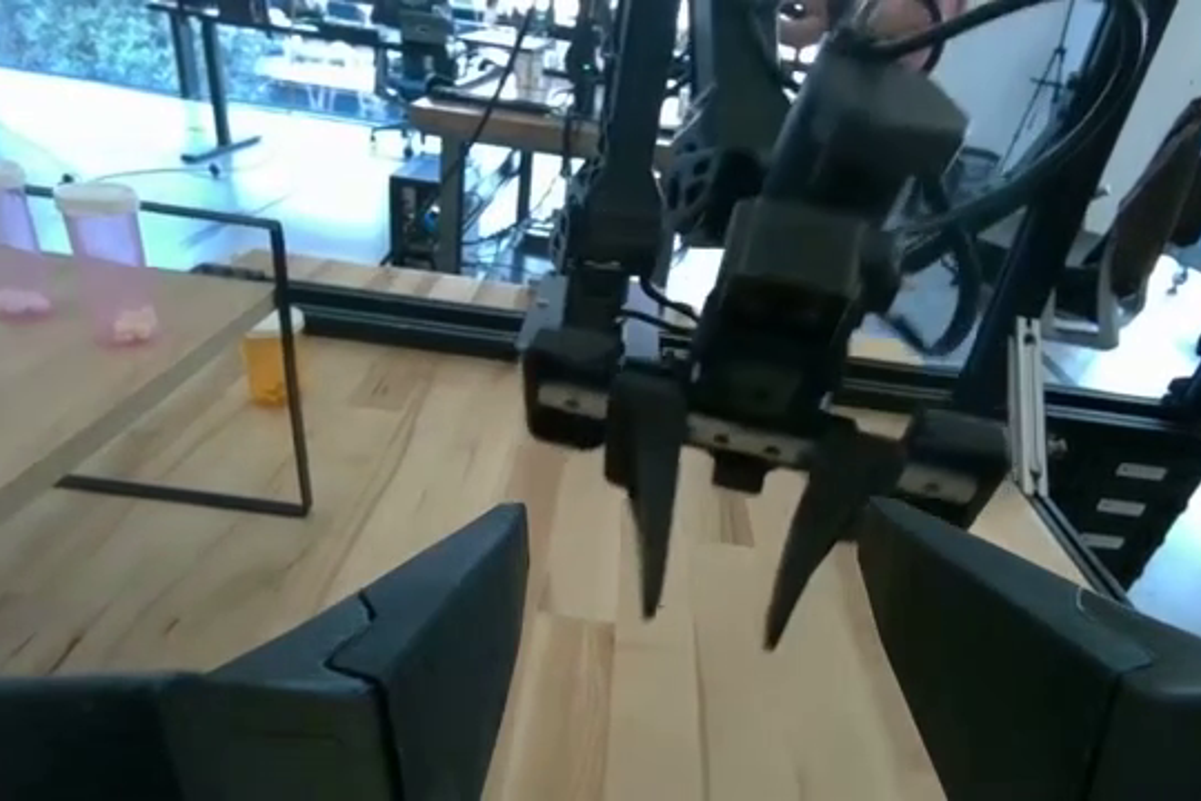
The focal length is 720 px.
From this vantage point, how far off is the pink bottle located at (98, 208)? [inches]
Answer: about 10.4 inches
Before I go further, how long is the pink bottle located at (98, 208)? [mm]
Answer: about 63 millimetres
